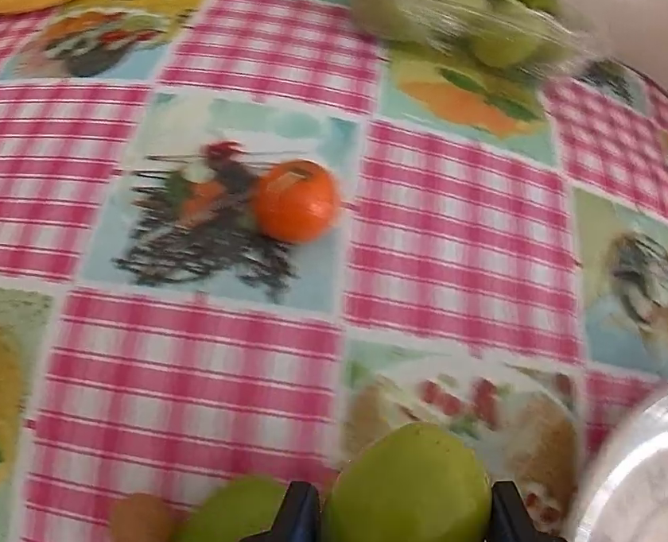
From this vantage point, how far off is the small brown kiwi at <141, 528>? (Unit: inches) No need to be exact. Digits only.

5

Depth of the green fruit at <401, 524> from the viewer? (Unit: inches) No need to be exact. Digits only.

3

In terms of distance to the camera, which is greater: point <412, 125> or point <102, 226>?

point <412, 125>

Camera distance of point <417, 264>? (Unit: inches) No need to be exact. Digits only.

9

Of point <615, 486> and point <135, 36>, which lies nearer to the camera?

point <615, 486>

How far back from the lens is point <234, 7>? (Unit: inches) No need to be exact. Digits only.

12

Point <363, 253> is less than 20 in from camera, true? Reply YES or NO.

YES

